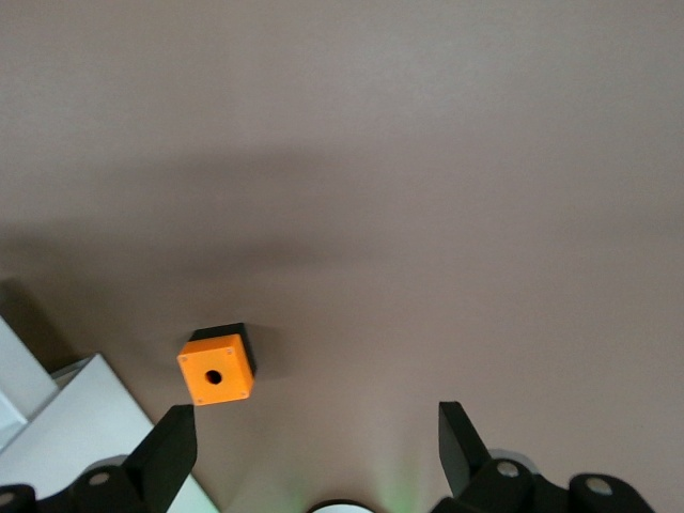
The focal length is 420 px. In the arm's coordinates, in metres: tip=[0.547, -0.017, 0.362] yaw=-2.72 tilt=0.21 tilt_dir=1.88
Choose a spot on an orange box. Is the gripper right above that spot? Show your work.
Orange box: pixel (217, 362)
Spot straight below the gripper: (339, 211)
Offset right in the image ≈ -0.151 m
Offset up in the image ≈ -0.175 m
Image right, in the arm's axes = (cos(yaw), sin(yaw)) = (cos(-2.72), sin(-2.72)) = (-0.912, -0.409)
Image up, in the arm's axes = (-sin(yaw), cos(yaw)) = (0.409, -0.912)
Move = offset right · image right + offset up · image up = -0.151 · (-0.912, -0.409) + (-0.175) · (0.409, -0.912) = (0.066, 0.221) m
Goal = tip + move = (0.547, -0.017) + (0.066, 0.221) = (0.613, 0.204) m
Length of the move = √(0.066² + 0.221²) = 0.231 m
Lined up (within 0.02 m)? 0.231 ≥ 0.02, so no
